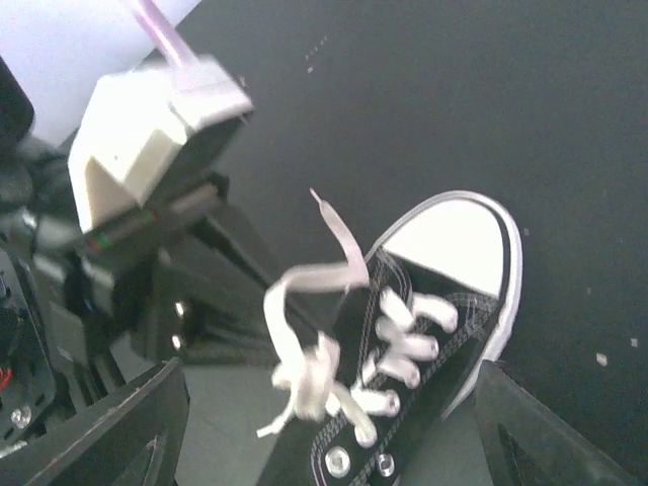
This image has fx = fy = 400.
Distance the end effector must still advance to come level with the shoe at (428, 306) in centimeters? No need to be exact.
9

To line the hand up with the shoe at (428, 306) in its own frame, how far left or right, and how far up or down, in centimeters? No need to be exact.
right: 5, then down: 4

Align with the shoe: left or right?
right

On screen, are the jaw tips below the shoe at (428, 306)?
yes

